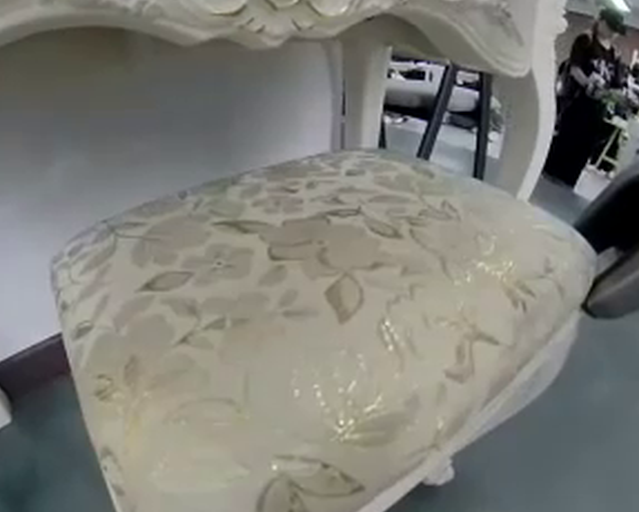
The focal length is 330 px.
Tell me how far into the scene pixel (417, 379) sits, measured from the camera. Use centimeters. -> 11.6
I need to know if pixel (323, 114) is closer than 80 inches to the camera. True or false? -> True.
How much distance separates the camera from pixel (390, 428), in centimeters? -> 10.3
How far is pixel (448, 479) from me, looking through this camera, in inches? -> 17.5
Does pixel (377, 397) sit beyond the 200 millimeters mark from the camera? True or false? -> False.
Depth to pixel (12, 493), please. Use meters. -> 0.305
